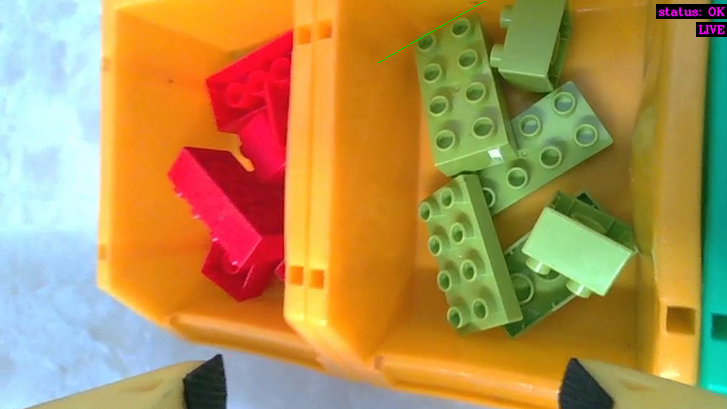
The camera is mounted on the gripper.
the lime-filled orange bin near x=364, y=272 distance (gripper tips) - 4 inches.
